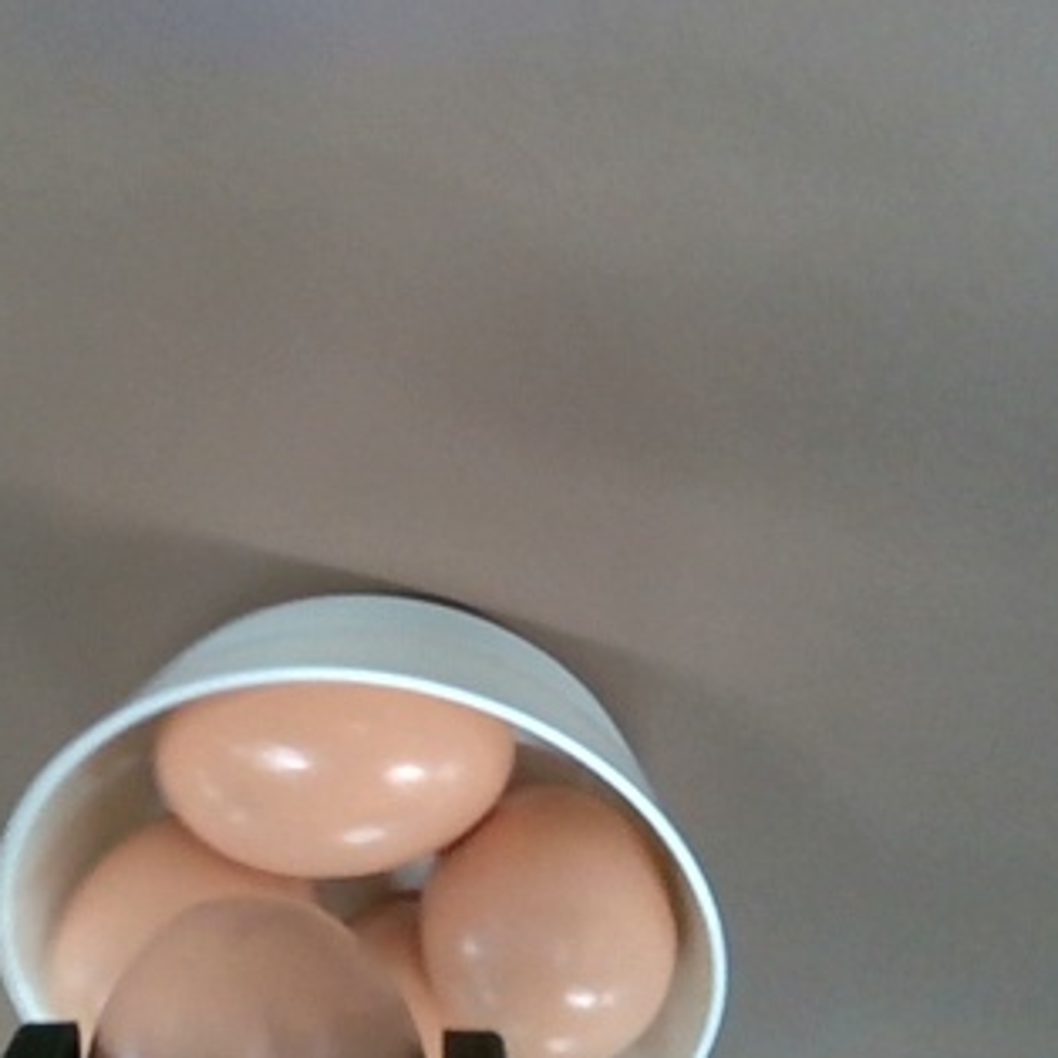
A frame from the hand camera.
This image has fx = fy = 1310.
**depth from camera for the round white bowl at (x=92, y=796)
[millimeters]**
222 millimeters

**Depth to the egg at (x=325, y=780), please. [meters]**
0.20 meters

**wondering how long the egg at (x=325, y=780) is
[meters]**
0.06 meters

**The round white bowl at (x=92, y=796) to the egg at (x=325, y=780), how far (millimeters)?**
46 millimeters

